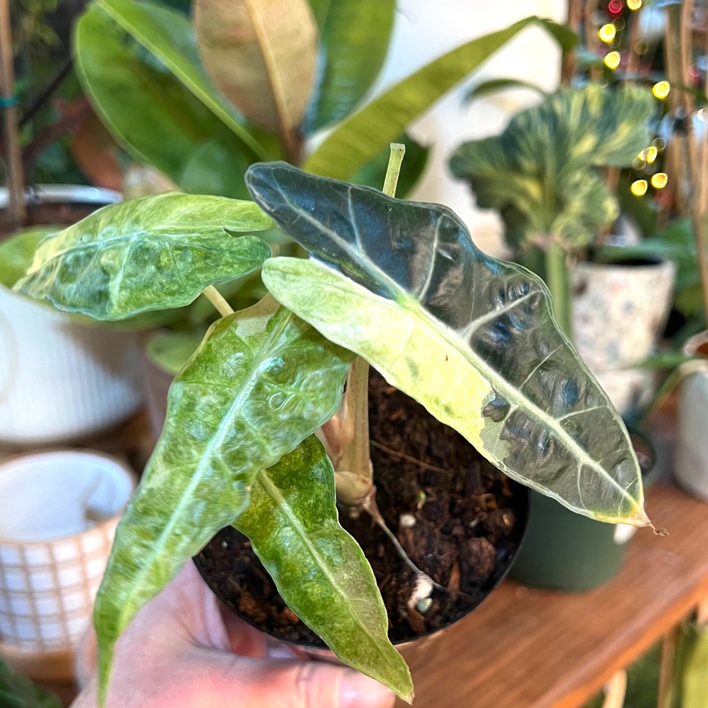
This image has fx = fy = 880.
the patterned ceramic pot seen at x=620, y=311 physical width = 116 millimetres.
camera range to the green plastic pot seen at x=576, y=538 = 695 millimetres.
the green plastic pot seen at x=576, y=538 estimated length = 151 millimetres.
